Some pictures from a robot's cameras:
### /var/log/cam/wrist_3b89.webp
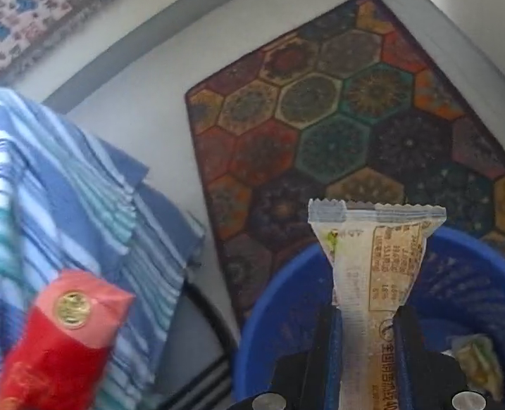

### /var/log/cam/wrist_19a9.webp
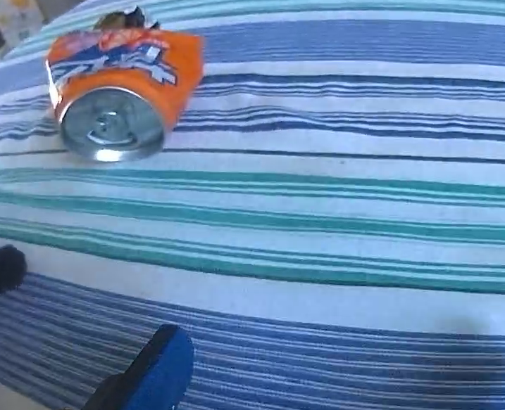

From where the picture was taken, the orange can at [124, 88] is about 19 cm away.
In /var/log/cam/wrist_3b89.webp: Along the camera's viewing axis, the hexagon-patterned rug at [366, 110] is 69 cm out.
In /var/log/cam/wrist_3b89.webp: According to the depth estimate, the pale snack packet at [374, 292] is 12 cm from the camera.
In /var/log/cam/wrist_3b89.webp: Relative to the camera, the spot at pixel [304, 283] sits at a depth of 36 cm.
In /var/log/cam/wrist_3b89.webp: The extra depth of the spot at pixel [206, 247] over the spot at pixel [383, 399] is 61 cm.
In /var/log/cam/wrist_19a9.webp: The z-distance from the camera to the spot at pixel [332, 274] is 14 cm.
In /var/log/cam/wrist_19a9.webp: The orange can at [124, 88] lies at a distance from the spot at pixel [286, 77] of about 9 cm.
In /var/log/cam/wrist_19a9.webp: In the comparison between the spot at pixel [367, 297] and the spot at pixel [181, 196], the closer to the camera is the spot at pixel [367, 297].
